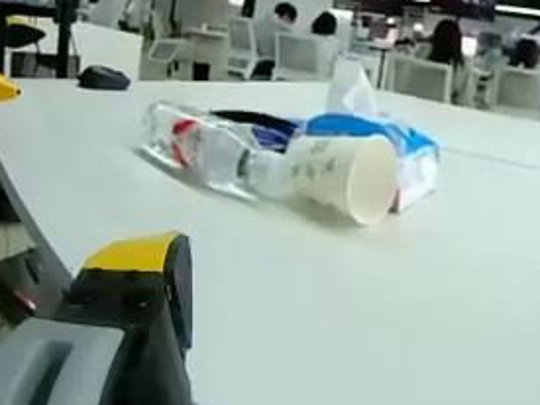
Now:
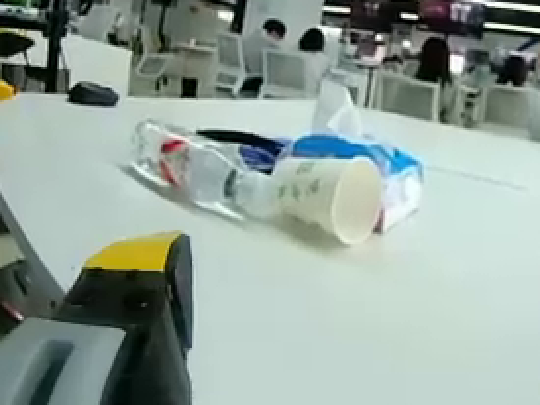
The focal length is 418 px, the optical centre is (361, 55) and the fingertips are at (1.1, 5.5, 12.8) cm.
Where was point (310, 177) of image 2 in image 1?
[324, 156]
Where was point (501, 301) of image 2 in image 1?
[517, 282]
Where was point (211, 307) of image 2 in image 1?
[222, 288]
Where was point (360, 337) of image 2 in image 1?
[376, 318]
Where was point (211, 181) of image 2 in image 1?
[223, 162]
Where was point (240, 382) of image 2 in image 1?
[252, 365]
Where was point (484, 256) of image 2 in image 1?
[499, 236]
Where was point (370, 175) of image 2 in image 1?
[385, 154]
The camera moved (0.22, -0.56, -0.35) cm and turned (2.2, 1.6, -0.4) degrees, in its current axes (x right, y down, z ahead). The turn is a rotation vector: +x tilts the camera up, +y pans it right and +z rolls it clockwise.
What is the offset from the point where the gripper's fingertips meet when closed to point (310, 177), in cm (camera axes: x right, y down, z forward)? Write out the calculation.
Match in image 1: (324, 156)
Lens distortion: small
With the camera's turn undone = (324, 156) rotated by (-2.2, -1.6, 0.4) degrees = (311, 173)
Shift in y = 173 − 177 = -4 px, too small to triangulate
Estimated depth ≈ 34.1 cm
Right of the camera ≈ -4.3 cm
Down from the camera ≈ 10.3 cm
Offset = (right, down, depth) − fingertips = (-4.3, 10.3, 34.1) − (1.1, 5.5, 12.8) = (-5.4, 4.8, 21.3) cm
Between the fingers? no
